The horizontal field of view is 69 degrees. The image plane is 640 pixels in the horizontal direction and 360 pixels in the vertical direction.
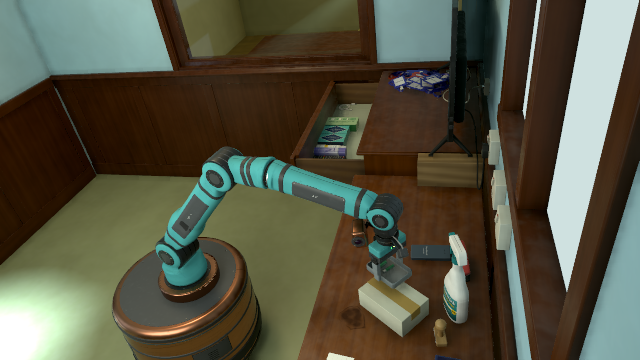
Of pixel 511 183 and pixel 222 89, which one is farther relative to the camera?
pixel 222 89

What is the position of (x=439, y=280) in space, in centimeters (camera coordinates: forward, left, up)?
(152.8, -39.2, -33.0)

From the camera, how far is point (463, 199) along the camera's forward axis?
185.7 centimetres

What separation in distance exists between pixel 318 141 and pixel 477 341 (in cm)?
139.7

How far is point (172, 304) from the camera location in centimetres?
194.2

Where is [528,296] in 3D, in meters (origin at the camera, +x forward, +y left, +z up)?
(0.885, -0.396, -0.221)

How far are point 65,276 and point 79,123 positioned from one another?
50.74 inches

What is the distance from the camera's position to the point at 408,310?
4.455 feet

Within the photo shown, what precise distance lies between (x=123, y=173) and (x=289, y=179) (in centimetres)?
282.2

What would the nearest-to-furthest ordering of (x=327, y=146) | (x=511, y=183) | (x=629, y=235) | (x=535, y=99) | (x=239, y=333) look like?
(x=629, y=235) → (x=535, y=99) → (x=511, y=183) → (x=239, y=333) → (x=327, y=146)

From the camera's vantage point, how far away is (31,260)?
3012 millimetres

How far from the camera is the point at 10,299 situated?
2.735m

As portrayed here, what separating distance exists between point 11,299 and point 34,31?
1.785 metres

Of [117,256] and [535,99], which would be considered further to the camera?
[117,256]

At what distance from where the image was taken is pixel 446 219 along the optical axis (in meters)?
1.771

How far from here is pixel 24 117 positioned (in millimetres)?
3159

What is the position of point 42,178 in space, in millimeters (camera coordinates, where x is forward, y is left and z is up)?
(3315, 1974, 11)

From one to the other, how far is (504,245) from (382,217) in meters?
0.356

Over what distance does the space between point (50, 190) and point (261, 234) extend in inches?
65.88

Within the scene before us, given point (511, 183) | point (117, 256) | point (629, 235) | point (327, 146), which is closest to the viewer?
point (629, 235)

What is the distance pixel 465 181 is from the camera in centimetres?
190.0

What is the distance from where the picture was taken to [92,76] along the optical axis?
3259 millimetres

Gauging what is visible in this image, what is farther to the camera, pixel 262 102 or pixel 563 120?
pixel 262 102
